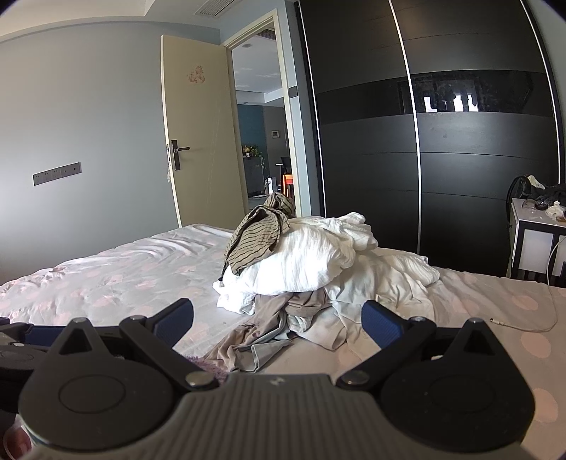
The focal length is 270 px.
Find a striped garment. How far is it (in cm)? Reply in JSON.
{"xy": [254, 240], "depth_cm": 52.3}
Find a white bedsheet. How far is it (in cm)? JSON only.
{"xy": [140, 277], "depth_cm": 80.6}
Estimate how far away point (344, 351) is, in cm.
39.9
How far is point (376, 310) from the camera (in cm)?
11.3
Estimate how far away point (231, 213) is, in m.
2.434
